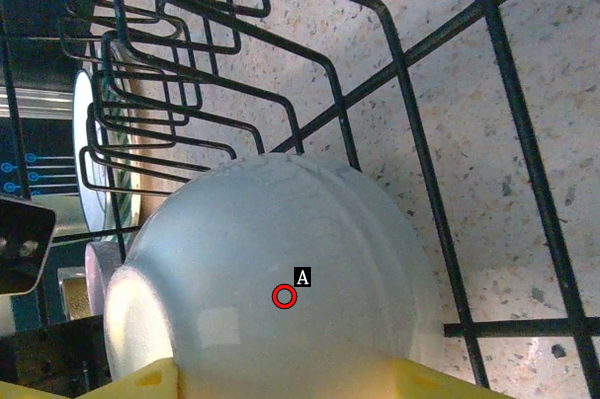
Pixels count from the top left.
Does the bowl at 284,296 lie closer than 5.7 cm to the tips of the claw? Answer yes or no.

Yes.

